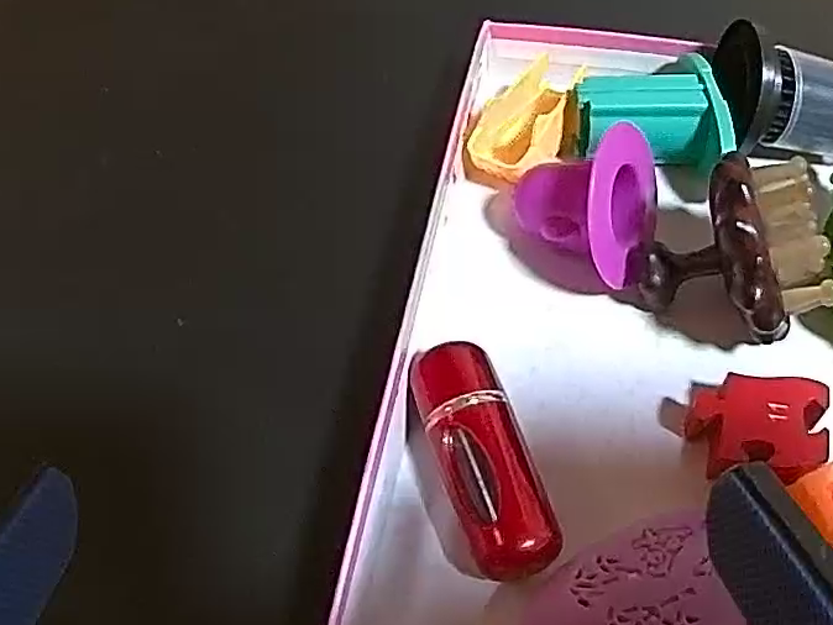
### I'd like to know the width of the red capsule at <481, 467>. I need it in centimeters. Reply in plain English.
Side to side, the width of the red capsule at <481, 467> is about 2.5 cm.

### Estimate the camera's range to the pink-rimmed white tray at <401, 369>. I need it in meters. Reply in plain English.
Along the camera's viewing axis, the pink-rimmed white tray at <401, 369> is 0.224 m out.

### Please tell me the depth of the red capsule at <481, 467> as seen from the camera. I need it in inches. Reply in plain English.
The range from the camera to the red capsule at <481, 467> is 7.9 in.

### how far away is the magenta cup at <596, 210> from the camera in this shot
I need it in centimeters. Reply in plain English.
Looking through the camera, the magenta cup at <596, 210> is about 23.7 cm away.

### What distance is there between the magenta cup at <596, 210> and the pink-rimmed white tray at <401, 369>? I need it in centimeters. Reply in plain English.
The distance separating the magenta cup at <596, 210> and the pink-rimmed white tray at <401, 369> is roughly 8.0 cm.

